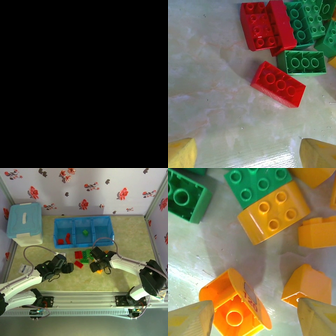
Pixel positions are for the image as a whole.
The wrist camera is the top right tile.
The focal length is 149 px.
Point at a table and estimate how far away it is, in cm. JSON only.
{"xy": [182, 75], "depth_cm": 17.0}
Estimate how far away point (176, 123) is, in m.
0.161
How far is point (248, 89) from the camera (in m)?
0.192
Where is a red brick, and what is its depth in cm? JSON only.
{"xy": [278, 84], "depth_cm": 18.6}
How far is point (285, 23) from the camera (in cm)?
18.5
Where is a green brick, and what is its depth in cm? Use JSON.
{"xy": [305, 63], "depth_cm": 20.2}
